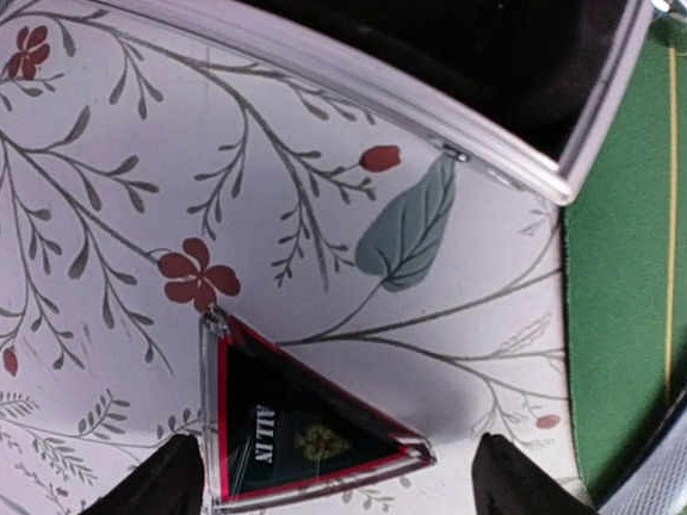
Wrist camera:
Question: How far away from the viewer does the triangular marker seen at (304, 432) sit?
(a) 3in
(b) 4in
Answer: b

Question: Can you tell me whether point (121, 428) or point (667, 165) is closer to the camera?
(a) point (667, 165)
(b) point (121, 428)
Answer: a

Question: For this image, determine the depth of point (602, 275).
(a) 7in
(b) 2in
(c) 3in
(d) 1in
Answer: c

